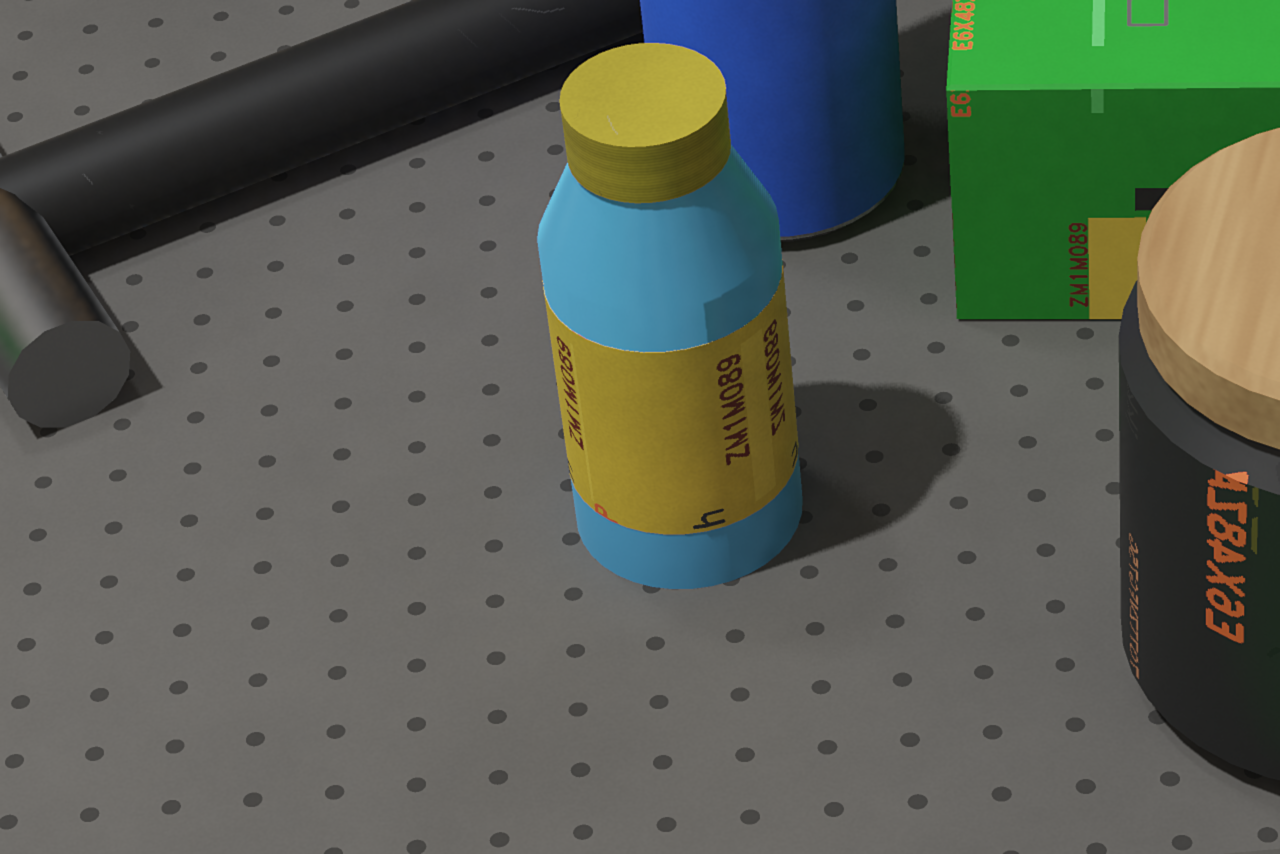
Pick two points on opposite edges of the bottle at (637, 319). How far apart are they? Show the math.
True span ≈ 4.4 cm
Edge pixels: (550, 331), (785, 300)
Span in pixels = sqrt((785 - 550)^2 + (331 - 300)^2) = 237 px
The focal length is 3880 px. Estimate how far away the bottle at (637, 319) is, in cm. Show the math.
Distance from the camera = focal length * true span / span in pixels = 3880 * 4.4 / 237 = 72.0 cm
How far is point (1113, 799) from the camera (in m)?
0.702
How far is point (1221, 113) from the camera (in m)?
0.756
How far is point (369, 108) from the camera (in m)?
0.846
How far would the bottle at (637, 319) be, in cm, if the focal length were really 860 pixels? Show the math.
Distance from the camera = focal length * true span / span in pixels = 860 * 4.4 / 237 = 16.0 cm
